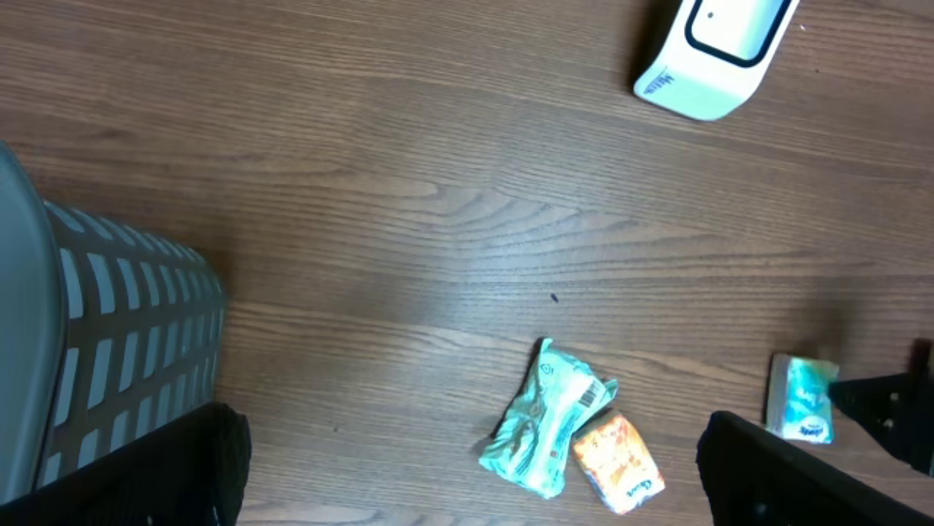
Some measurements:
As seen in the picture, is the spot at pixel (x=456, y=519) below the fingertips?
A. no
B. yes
B. yes

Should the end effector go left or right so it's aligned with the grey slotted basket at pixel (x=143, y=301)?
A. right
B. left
B. left

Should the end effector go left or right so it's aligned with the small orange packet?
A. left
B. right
B. right

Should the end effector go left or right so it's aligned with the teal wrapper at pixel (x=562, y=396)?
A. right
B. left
A. right

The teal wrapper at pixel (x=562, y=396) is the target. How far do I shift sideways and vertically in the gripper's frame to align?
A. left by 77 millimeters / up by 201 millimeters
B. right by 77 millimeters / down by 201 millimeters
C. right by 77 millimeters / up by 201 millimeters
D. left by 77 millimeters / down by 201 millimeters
B. right by 77 millimeters / down by 201 millimeters

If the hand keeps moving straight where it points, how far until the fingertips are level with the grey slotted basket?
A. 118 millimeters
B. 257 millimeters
A. 118 millimeters

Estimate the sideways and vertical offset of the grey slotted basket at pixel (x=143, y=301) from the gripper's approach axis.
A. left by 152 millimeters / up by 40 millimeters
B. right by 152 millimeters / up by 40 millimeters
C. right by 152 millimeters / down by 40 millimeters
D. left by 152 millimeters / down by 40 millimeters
D. left by 152 millimeters / down by 40 millimeters

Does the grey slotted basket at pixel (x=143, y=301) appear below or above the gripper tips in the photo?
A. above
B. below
A. above

